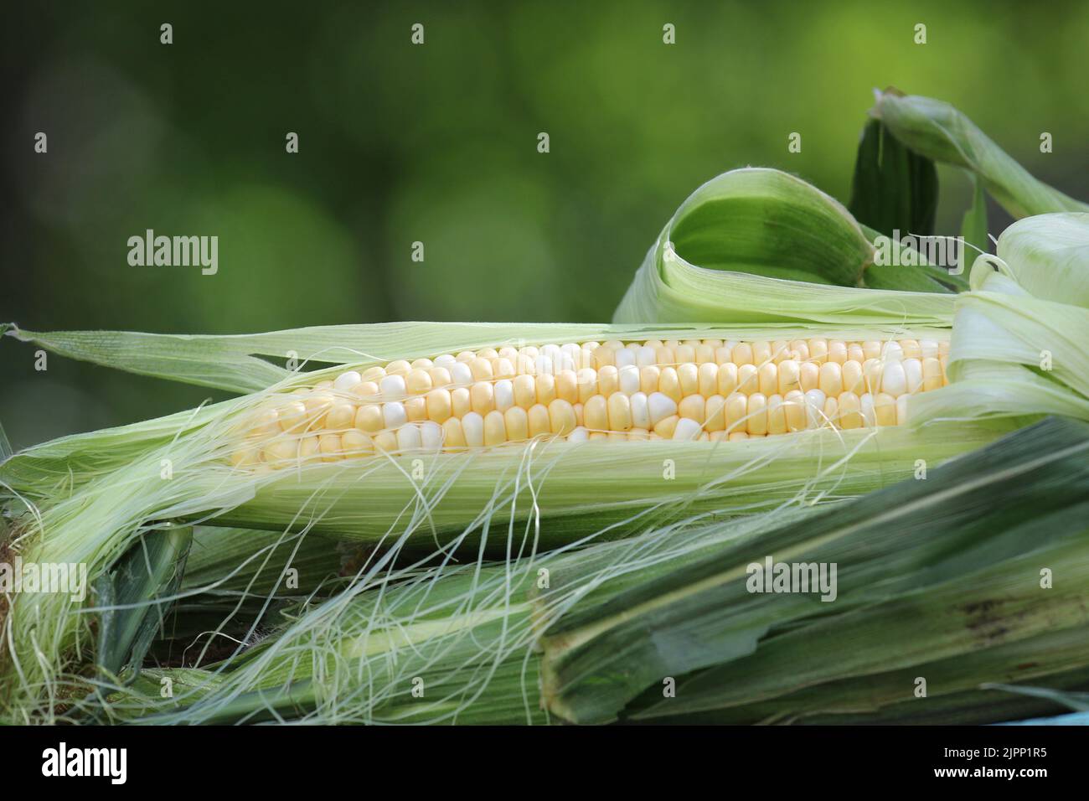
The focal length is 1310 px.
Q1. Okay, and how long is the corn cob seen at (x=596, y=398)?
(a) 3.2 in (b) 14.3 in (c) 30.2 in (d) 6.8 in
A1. d

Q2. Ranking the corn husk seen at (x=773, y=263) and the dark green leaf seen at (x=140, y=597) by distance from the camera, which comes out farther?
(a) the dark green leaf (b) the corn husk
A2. b

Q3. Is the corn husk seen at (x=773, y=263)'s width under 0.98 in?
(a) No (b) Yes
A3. a

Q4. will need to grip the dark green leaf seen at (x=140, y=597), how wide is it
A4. 0.7 in

